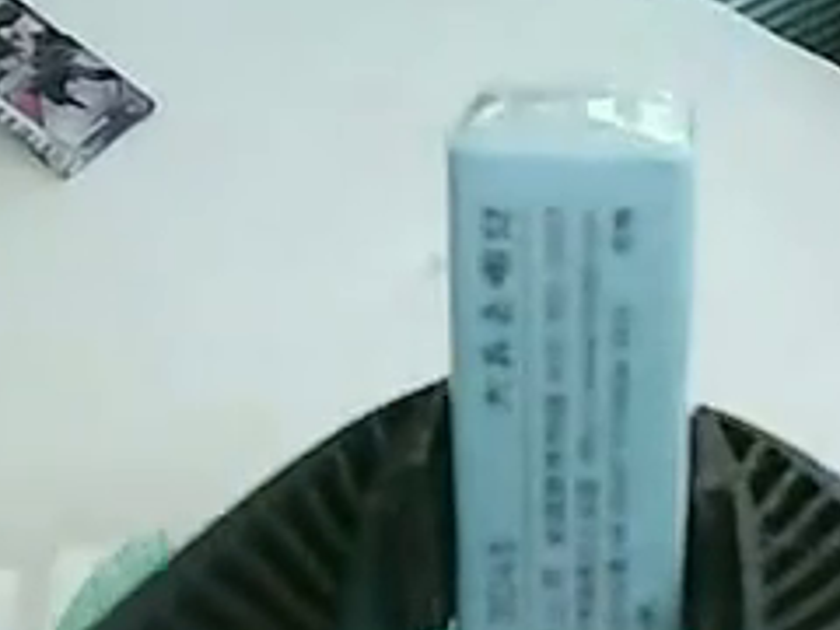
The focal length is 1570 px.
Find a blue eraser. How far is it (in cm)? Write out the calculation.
Location: (572, 498)
Edges: (456, 507), (687, 507)
Size in the image = 687 - 456 = 231 px
Physical size: about 1.8 cm
Distance from the camera = focal length * physical size / size in the image = 1570 * 1.8 / 231 = 12.2 cm
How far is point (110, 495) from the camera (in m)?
0.44
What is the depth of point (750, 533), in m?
0.12
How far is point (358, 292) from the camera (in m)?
0.51
